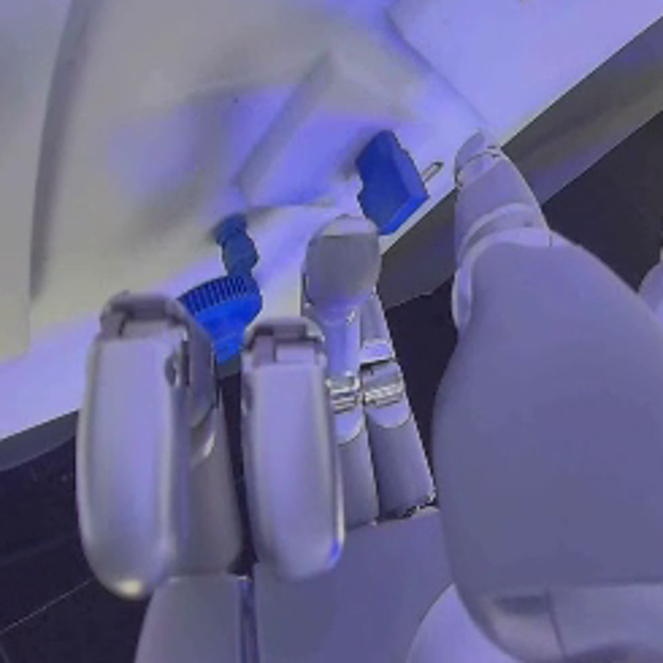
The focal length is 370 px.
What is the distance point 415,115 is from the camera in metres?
0.129

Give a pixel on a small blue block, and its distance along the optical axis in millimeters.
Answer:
(391,174), 122 millimeters

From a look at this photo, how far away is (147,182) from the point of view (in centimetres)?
9.8

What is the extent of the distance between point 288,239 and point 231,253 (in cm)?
4.6

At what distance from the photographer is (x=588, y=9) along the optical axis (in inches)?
3.81

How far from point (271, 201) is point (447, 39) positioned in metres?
0.075

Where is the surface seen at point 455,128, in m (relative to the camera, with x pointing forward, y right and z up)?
(0.151, 0.055, 0.076)

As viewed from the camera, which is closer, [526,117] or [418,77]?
[418,77]

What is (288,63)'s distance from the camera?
8.8 centimetres

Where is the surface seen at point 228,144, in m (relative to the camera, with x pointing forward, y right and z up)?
(0.105, -0.033, 0.043)

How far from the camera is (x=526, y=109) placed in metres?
0.165

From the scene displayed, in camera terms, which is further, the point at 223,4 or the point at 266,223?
the point at 266,223

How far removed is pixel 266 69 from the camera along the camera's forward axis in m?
0.087

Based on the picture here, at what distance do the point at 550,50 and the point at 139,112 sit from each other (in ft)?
0.509

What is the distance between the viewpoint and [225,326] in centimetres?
18.1

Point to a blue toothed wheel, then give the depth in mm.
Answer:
[220, 309], 175 mm

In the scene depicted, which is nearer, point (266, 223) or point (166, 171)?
point (166, 171)

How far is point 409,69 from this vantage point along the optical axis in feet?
0.353
